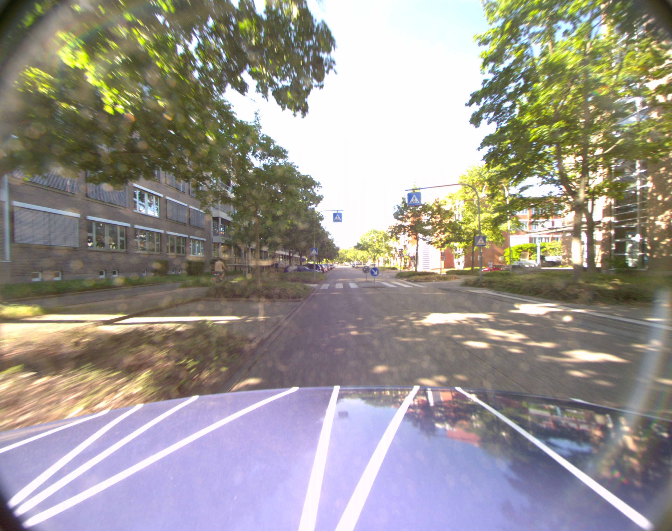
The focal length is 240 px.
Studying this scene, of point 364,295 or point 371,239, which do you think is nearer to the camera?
point 364,295

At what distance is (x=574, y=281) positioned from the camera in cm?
851

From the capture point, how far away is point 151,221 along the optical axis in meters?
22.1

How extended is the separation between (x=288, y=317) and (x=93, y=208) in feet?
63.3

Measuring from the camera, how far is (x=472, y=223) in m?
23.3

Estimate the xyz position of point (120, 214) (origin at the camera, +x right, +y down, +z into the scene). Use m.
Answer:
(-17.39, -4.28, 18.89)

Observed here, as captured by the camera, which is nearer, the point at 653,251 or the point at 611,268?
the point at 653,251

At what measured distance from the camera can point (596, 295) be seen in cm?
773

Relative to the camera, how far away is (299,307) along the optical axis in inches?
365

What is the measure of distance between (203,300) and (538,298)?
13519 millimetres

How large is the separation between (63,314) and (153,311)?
6.90 feet

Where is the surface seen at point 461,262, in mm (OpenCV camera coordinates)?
(25557, -1079, 48515)

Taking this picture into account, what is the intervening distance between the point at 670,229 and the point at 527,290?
10840 mm

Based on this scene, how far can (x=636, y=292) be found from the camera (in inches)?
298

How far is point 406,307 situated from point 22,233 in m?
20.6

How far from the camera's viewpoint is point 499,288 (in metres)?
11.7

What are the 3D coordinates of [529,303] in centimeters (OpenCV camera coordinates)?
(663, 122, 813)

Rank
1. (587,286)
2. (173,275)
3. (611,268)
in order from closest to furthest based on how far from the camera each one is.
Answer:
(587,286) → (611,268) → (173,275)

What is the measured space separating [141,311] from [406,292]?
11.2 m

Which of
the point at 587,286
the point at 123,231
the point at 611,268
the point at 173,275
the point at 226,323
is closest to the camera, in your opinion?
the point at 226,323

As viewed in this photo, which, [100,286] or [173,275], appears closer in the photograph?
[100,286]

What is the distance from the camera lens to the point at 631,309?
22.3 ft

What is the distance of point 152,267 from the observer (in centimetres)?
2006
